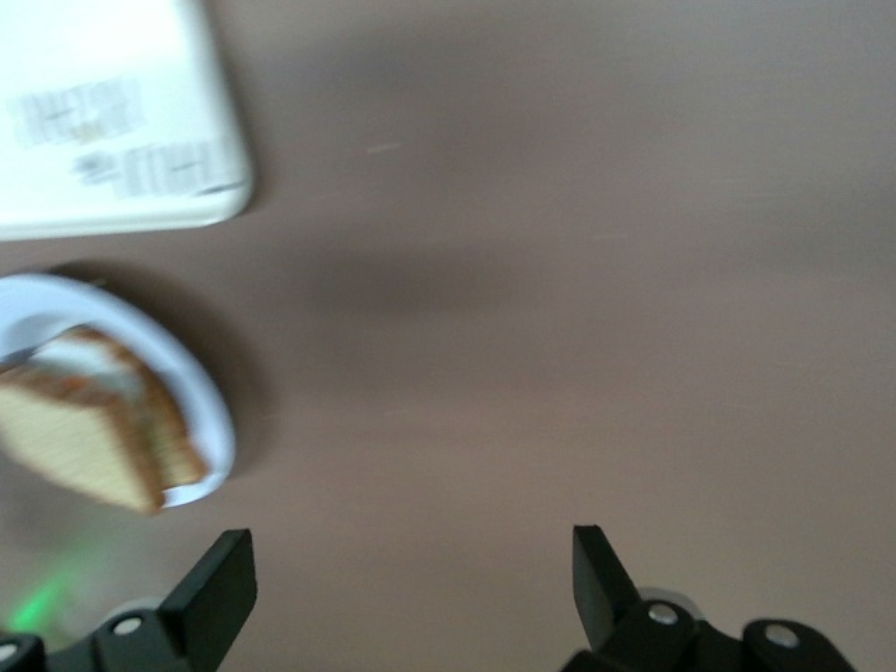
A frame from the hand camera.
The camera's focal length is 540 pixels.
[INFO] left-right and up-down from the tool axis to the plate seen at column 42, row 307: 0.275 meters left, 0.056 meters up.
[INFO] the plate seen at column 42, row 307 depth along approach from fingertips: 0.225 meters.
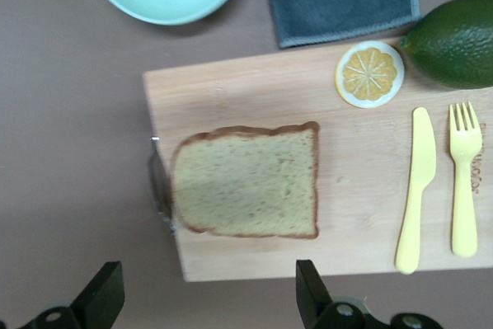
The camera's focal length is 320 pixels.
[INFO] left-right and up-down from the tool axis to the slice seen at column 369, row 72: 0.134 meters right, 0.115 meters up.
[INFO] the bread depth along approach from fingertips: 0.150 meters.
